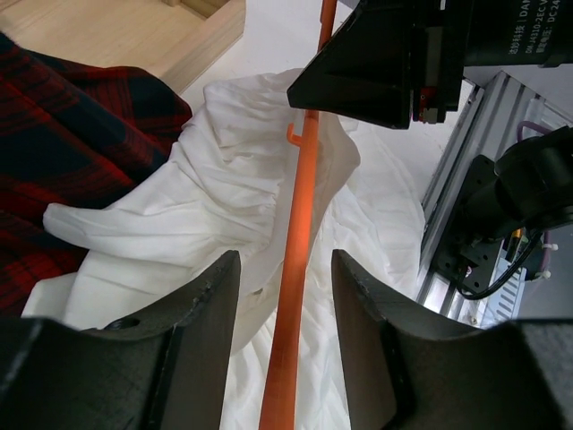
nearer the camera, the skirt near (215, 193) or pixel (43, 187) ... pixel (43, 187)
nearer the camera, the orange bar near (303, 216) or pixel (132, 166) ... orange bar near (303, 216)
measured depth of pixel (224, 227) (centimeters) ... 29.9
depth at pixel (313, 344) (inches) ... 11.4
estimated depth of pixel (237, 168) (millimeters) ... 314
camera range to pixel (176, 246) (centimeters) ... 28.5
